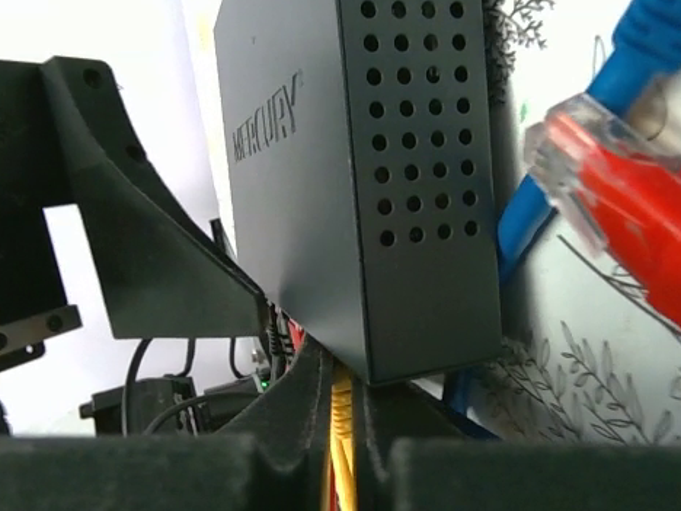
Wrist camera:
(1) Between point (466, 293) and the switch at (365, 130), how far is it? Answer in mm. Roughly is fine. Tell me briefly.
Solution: About 33 millimeters apart.
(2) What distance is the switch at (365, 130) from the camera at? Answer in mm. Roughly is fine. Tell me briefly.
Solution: Around 91 millimeters.
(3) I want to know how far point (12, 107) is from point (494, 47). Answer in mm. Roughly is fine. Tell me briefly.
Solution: Close to 165 millimeters.
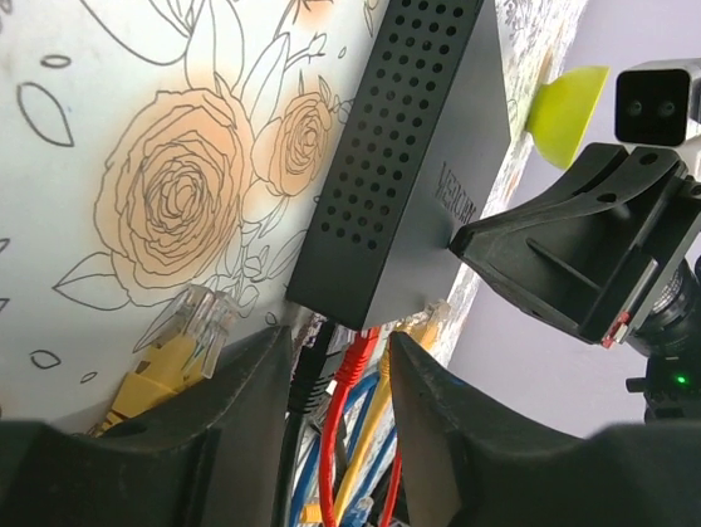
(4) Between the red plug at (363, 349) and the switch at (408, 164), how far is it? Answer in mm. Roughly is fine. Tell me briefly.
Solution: About 80 millimeters apart.
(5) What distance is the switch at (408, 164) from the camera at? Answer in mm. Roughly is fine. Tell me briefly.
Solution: Around 134 millimeters.
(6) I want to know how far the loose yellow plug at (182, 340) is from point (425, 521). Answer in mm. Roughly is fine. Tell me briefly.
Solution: Close to 59 millimeters.
